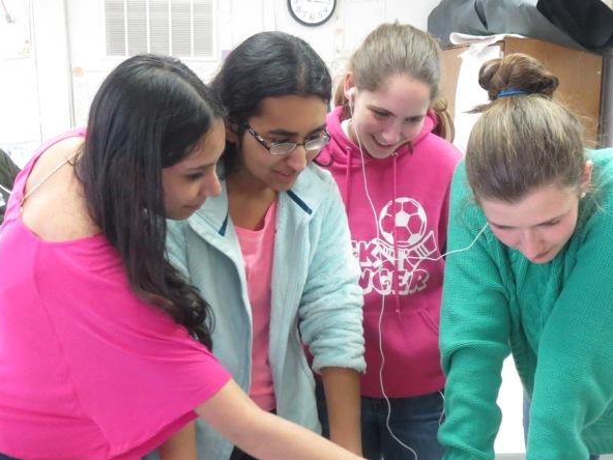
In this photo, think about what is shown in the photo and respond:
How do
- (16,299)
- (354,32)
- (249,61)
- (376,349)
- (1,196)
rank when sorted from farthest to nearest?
(354,32) → (1,196) → (376,349) → (249,61) → (16,299)

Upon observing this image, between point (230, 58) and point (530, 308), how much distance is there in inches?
24.0

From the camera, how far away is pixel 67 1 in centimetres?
493

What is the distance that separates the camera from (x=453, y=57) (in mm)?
4604

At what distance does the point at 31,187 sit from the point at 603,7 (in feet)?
11.6

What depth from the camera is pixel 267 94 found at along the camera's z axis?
1049 mm

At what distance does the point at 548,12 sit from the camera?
378 centimetres

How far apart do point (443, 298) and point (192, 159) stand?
501mm

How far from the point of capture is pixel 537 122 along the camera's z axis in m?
1.00

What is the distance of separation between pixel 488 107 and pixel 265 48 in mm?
356

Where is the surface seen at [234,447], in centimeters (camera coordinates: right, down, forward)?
(-12, 35, 114)

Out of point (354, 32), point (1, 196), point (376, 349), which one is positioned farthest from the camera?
point (354, 32)

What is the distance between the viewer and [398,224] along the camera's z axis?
4.54ft

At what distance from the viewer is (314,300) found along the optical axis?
1.19m

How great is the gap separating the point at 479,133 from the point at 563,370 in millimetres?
360

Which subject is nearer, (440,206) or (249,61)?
(249,61)

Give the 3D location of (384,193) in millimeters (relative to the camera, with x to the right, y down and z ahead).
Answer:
(153, -71, 1400)

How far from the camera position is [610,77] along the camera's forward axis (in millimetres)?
4006

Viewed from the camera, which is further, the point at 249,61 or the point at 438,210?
the point at 438,210

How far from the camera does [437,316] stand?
1.40m

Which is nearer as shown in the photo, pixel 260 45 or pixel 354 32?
pixel 260 45

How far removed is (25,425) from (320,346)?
48cm

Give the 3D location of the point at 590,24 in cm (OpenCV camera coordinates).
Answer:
(149, -107, 379)
